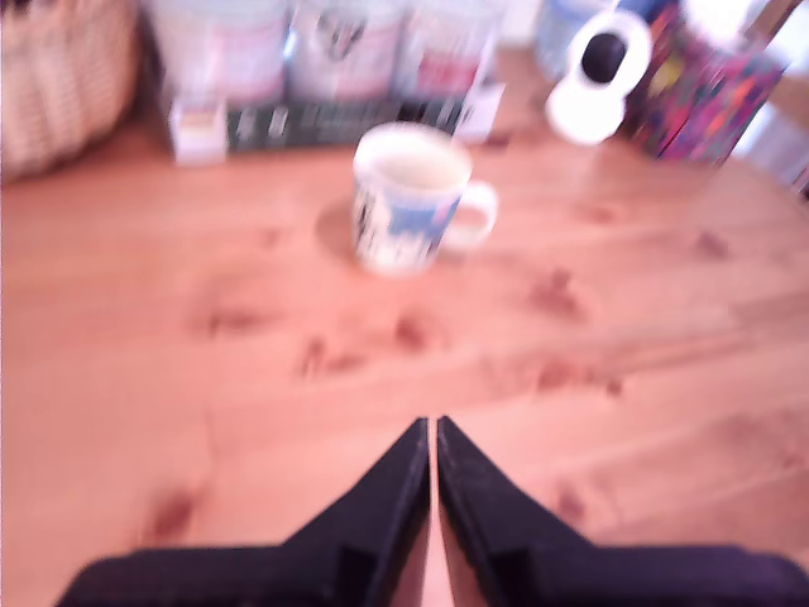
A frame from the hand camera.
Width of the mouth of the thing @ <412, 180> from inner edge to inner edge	75 mm
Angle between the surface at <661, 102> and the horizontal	89°
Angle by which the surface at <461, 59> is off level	90°
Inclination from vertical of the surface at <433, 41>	3°
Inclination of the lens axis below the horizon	48°
